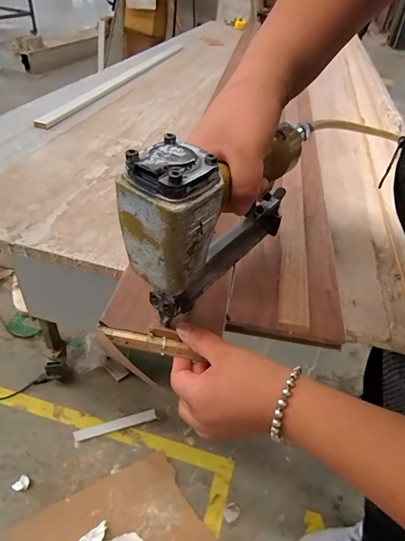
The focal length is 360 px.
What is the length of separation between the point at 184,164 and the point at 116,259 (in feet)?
0.88

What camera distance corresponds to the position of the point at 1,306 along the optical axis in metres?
1.39

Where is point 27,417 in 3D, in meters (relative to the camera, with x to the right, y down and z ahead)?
(-0.547, 0.459, 1.109)

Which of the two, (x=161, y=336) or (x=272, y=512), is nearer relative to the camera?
(x=161, y=336)

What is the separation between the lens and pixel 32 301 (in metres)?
1.01

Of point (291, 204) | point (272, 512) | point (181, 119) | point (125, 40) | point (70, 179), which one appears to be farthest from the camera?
point (125, 40)

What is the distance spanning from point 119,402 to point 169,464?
25.2 cm

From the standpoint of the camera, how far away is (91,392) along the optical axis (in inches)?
45.51

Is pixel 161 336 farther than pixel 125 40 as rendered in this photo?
No

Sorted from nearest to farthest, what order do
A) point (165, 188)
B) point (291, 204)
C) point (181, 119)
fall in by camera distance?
point (165, 188) → point (291, 204) → point (181, 119)

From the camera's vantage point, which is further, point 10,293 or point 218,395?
point 10,293

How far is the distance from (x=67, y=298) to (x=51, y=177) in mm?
539

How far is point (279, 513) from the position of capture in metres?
0.98

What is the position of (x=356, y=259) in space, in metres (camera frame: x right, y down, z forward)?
(0.218, -0.015, 0.502)

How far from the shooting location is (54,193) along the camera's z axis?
0.57 m

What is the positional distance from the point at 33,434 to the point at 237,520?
24.96 inches

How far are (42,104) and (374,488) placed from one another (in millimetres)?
933

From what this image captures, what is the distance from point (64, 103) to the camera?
2.758 feet

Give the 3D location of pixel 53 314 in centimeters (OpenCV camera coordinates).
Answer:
(-43.8, 13.0, 104.6)

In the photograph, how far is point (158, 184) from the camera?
217mm

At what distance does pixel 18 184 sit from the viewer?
1.906 ft

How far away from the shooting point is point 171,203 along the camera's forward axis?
21.6cm

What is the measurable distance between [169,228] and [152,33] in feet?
8.96
